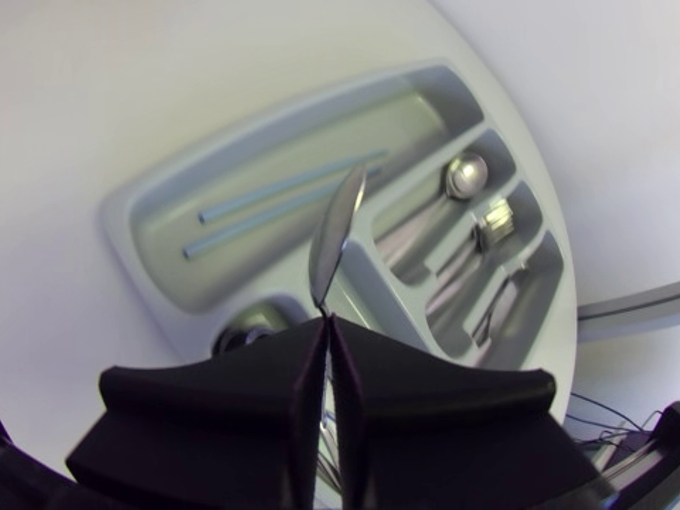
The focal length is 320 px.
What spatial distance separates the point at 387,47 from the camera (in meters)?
0.342

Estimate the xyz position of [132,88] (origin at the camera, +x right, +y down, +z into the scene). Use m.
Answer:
(-0.157, -0.124, 0.182)

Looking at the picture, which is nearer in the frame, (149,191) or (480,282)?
(149,191)

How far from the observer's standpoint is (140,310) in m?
0.163

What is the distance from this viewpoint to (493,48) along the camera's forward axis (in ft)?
1.575

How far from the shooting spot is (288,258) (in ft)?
0.567

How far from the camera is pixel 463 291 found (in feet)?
0.933

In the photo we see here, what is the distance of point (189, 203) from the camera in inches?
7.38

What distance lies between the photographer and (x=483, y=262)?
306 mm

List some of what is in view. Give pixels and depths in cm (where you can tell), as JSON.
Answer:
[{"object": "tray", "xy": [162, 213], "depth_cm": 17.5}, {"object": "spoon", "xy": [339, 225]}]

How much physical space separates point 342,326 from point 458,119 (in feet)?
1.030

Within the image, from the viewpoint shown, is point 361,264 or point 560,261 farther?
point 560,261

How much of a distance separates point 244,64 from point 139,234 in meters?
0.172

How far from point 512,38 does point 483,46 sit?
0.064 meters

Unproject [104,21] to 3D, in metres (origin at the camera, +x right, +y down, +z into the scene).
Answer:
(-0.213, -0.207, 0.172)

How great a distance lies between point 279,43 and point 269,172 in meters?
0.151

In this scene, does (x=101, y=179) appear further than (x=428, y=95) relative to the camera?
No

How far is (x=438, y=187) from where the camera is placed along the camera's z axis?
0.305 m
